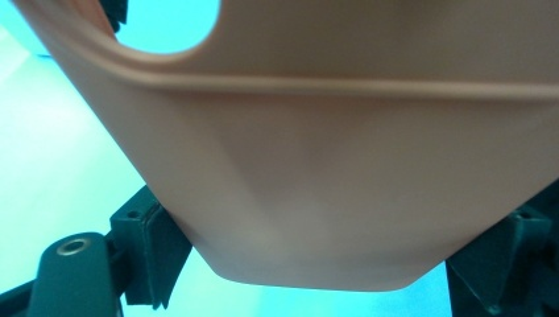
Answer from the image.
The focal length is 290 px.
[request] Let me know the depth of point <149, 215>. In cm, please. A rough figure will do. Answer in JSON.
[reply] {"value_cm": 7}
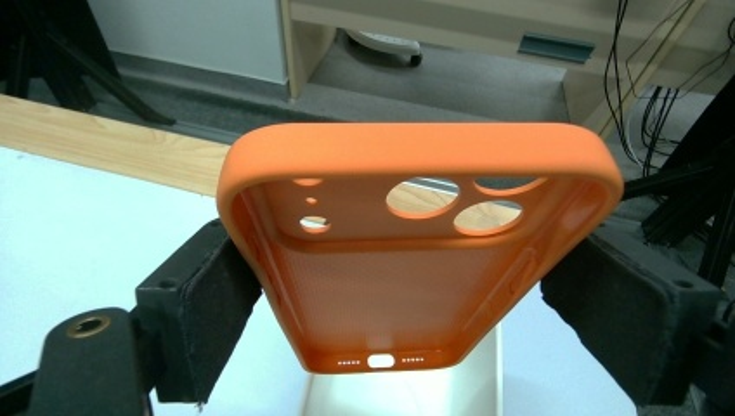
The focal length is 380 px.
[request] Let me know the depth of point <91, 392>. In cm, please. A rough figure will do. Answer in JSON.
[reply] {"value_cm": 5}
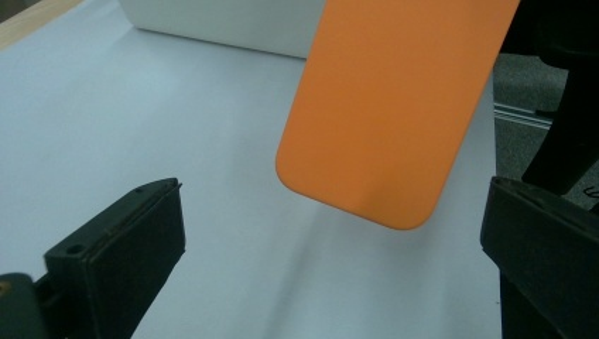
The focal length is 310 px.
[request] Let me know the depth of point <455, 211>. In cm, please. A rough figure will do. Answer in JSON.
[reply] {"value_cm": 22}
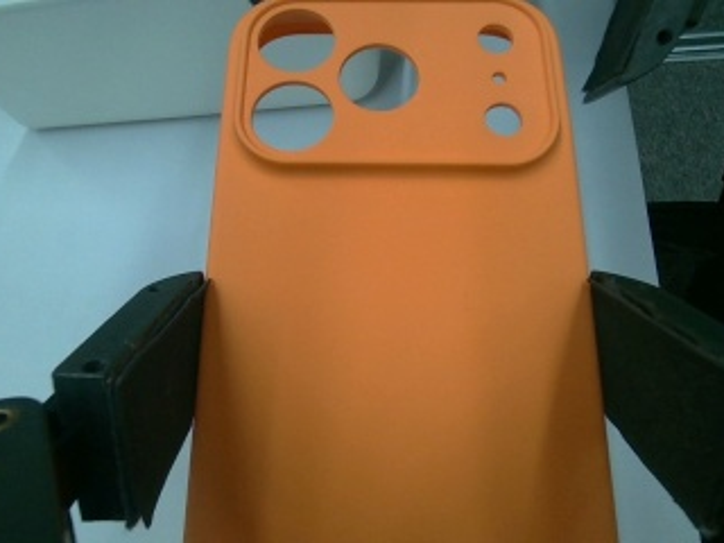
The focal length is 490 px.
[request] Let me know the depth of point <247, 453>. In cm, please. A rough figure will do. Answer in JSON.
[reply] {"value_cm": 8}
